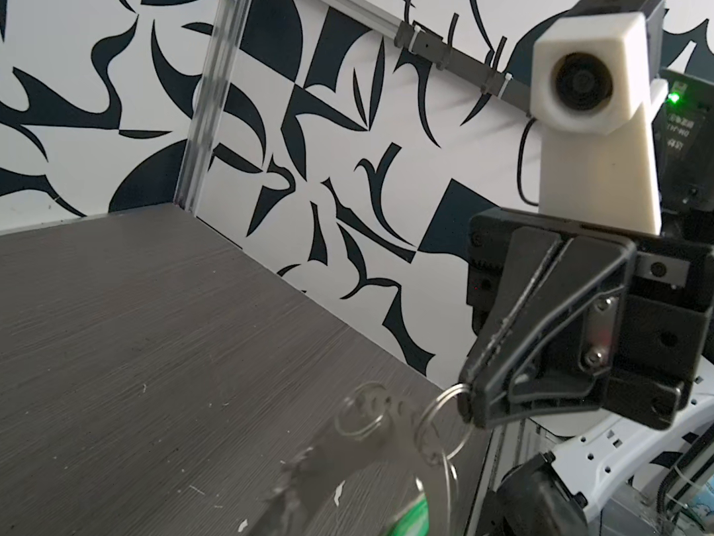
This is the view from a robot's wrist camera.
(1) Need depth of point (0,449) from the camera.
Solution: 43.7 cm
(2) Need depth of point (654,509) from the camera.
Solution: 66.8 cm
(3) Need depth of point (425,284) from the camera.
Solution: 78.9 cm
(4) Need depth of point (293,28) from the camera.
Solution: 79.1 cm
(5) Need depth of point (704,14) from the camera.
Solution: 52.8 cm
